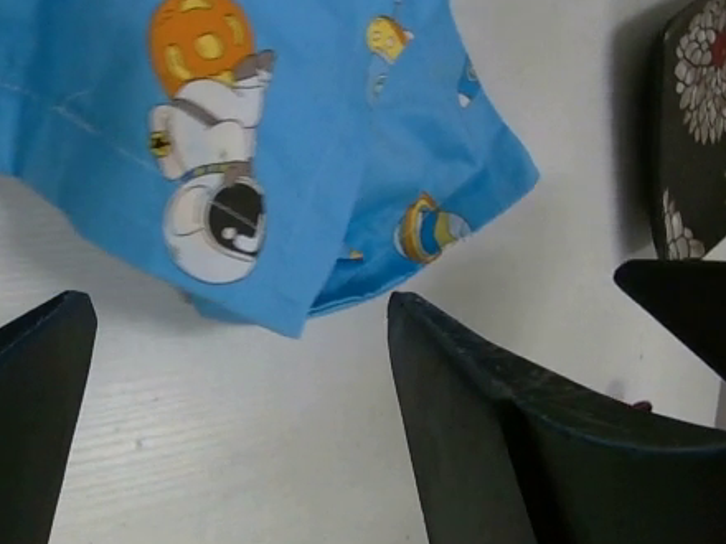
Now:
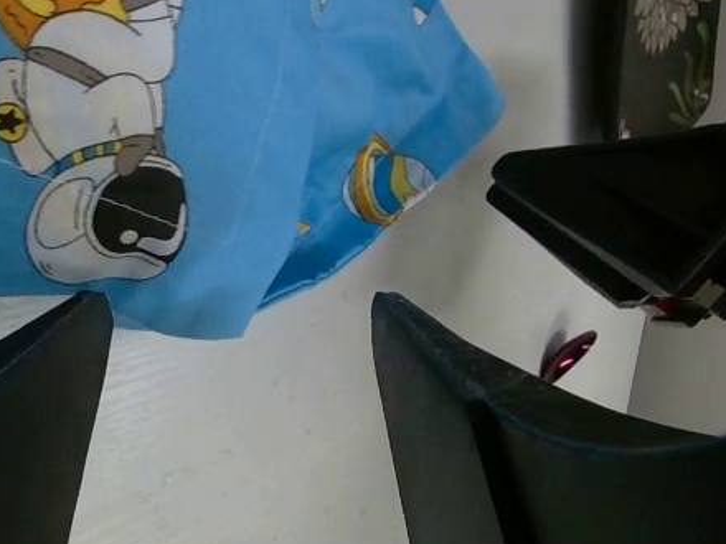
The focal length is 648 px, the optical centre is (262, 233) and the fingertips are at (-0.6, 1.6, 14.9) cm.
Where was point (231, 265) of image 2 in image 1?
[292, 265]
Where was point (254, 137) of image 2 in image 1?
[312, 176]
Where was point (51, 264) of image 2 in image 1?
[178, 248]
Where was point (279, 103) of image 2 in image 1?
[333, 156]
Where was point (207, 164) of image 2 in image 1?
[277, 189]
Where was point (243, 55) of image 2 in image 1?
[306, 117]
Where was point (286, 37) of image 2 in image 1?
[342, 109]
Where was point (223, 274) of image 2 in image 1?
[285, 271]
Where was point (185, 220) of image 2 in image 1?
[264, 226]
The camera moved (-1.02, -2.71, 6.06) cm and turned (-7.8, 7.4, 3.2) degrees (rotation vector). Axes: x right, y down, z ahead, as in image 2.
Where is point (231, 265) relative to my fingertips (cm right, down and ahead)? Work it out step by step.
Match in image 1: (292, 265)
Lens distortion: small
With the camera's turn undone = (292, 265) rotated by (7.8, -7.4, -3.2) degrees = (207, 177)
Shift in y = 177 - 265 = -88 px
Pixels from centre = 177 - 233 = -56 px
Depth = (focal length * move down - pixels from centre * move ahead) / shift = (648 * (-2.71) - (-56) * 6.06) / (-88) = (-1756.08 - (-339.36)) / (-88) = -1416.72 / (-88) = 16.1 cm
Right of the camera = (x - centre x) * depth / focal length = (231 - 262) * 16.1 / 648 = -0.8 cm
Down from the camera = (y - centre y) * depth / focal length = (265 - 233) * 16.1 / 648 = 0.8 cm
From the fingertips = (right, down, depth) - fingertips = (-0.8, 0.8, 16.1) - (-0.6, 1.6, 14.9) = (-0.2, -0.8, 1.2) cm
If I closed now, would that point be between the fingertips? maybe
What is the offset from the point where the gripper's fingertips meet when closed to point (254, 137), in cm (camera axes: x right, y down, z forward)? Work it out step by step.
Match in image 1: (312, 176)
Lens distortion: small
With the camera's turn undone = (312, 176) rotated by (7.8, -7.4, -3.2) degrees = (222, 85)
Shift in y = 85 - 137 = -52 px
Pixels from centre = 85 - 233 = -148 px
Depth = (focal length * move down - pixels from centre * move ahead) / shift = (648 * (-2.71) - (-148) * 6.06) / (-52) = (-1756.08 - (-896.88)) / (-52) = -859.2 / (-52) = 16.5 cm
Right of the camera = (x - centre x) * depth / focal length = (254 - 262) * 16.5 / 648 = -0.2 cm
Down from the camera = (y - centre y) * depth / focal length = (137 - 233) * 16.5 / 648 = -2.4 cm
From the fingertips = (right, down, depth) - fingertips = (-0.2, -2.4, 16.5) - (-0.6, 1.6, 14.9) = (0.4, -4.0, 1.6) cm
If I closed now, would that point be between the fingertips? no
